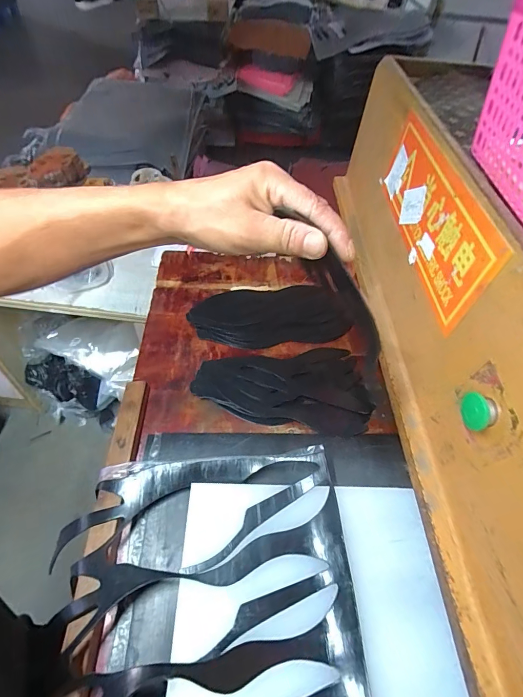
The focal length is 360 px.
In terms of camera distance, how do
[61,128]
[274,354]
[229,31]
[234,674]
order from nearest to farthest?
[234,674]
[274,354]
[61,128]
[229,31]

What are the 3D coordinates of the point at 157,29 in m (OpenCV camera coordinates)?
(-0.630, -1.925, 2.191)

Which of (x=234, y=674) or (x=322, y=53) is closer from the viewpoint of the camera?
(x=234, y=674)

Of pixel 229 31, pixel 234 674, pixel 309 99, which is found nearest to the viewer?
pixel 234 674

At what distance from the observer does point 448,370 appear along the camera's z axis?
0.447 metres

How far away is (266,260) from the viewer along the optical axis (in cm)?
85.1

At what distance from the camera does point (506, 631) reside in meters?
0.340

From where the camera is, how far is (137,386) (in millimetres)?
610

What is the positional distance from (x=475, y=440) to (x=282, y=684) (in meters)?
0.329

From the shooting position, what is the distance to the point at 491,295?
37.7 centimetres

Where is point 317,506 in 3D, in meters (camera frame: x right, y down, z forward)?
(0.074, 0.212, 0.485)

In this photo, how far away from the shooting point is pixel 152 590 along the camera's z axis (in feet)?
1.485

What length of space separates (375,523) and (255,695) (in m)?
0.229

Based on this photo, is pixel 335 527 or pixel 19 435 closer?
pixel 335 527

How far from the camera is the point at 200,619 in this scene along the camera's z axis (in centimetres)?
41.0

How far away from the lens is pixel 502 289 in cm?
36.1

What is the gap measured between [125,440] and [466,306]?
499mm

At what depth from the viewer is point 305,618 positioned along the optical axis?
0.418 metres

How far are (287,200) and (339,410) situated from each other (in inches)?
16.55

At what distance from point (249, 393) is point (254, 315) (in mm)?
171

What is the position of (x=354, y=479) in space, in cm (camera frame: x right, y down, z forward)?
(13.8, 19.5, 54.0)

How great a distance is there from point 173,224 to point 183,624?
1.397 ft

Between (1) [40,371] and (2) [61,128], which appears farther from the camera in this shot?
(2) [61,128]
